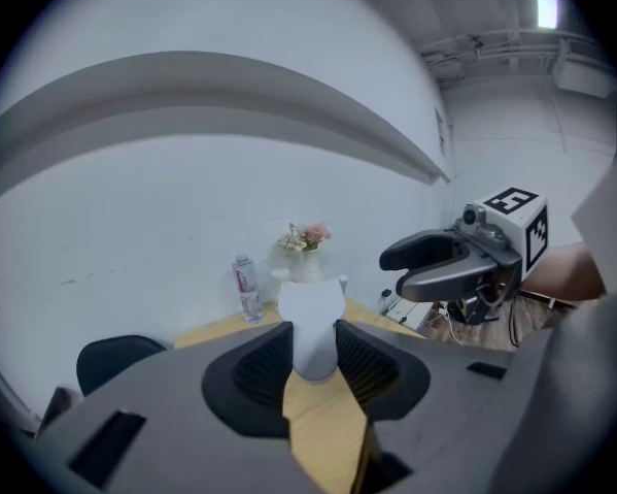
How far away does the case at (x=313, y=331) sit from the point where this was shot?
101 mm
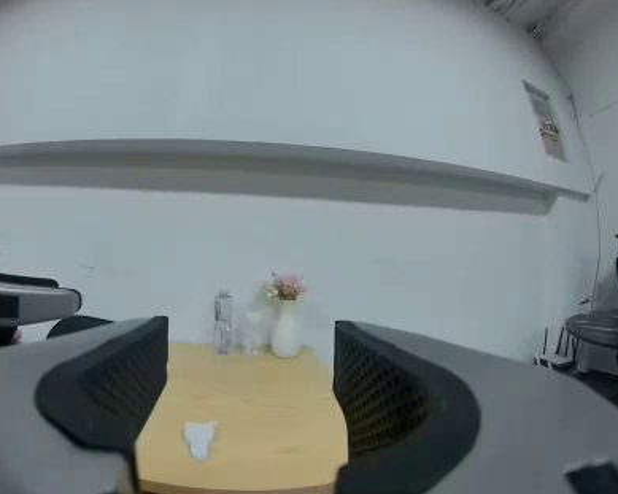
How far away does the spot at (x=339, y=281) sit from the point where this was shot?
986 mm
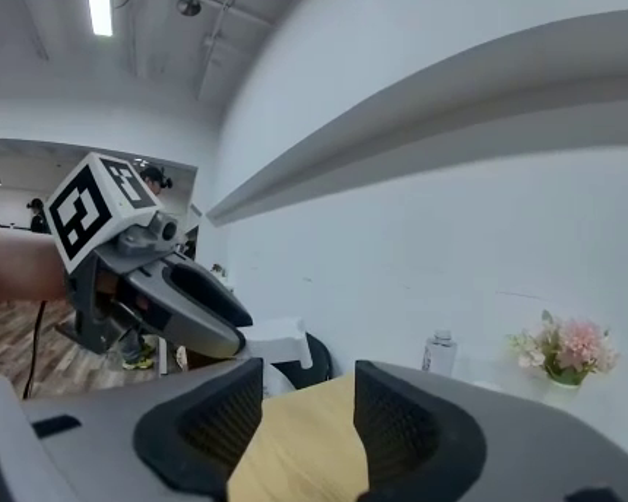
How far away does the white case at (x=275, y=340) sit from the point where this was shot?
160 mm
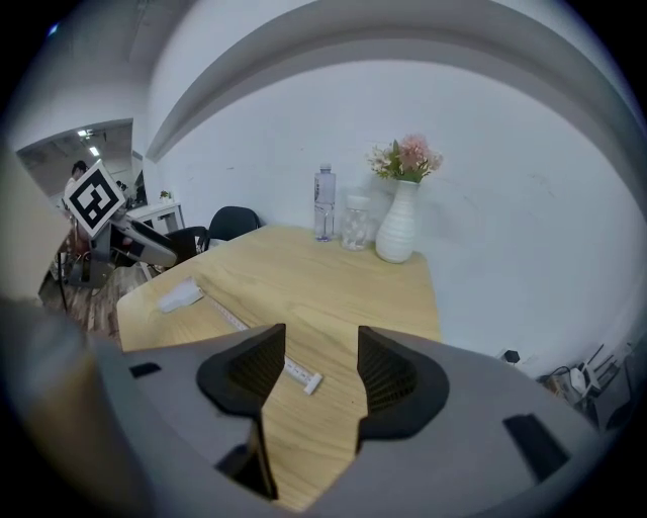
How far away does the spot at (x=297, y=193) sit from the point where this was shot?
552 mm
